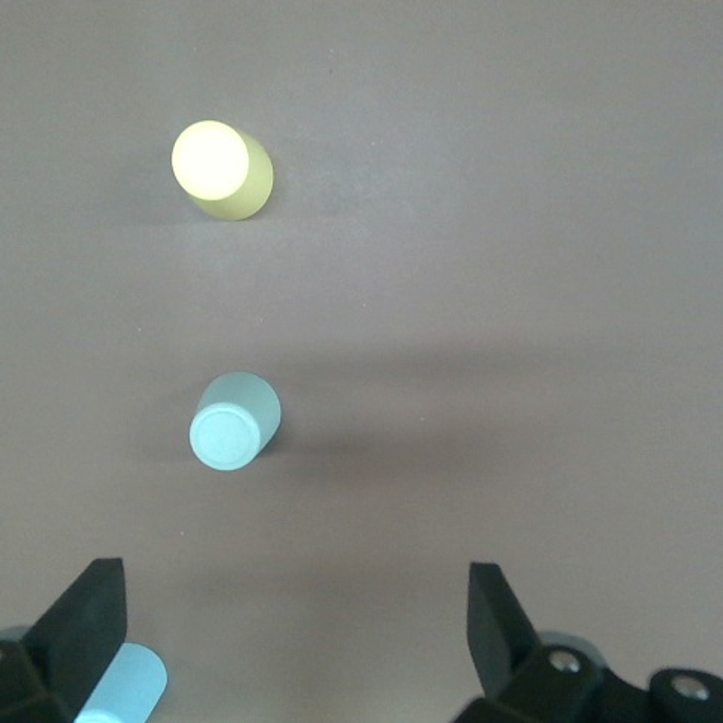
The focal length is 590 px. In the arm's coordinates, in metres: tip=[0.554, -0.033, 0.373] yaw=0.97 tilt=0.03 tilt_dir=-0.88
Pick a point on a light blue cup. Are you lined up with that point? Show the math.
Light blue cup: at (235, 422)
Going straight down, the gripper lands at: (328, 370)
Gap right in the picture ≈ -0.072 m
Gap up in the picture ≈ -0.029 m
Picture right, in the arm's axes = (cos(yaw), sin(yaw)) = (cos(0.97), sin(0.97)) = (0.565, 0.825)
Picture up, in the arm's axes = (-sin(yaw), cos(yaw)) = (-0.825, 0.565)
Move = gap right × picture right + gap up × picture up = -0.072 × (0.565, 0.825) + (-0.029) × (-0.825, 0.565) = (-0.017, -0.076) m
Target = tip + move = (0.554, -0.033) + (-0.017, -0.076) = (0.537, -0.109) m
Length of the move = √((-0.017)² + (-0.076)²) = 0.078 m
Lined up (within 0.02 m)? 0.078 ≥ 0.02, so no
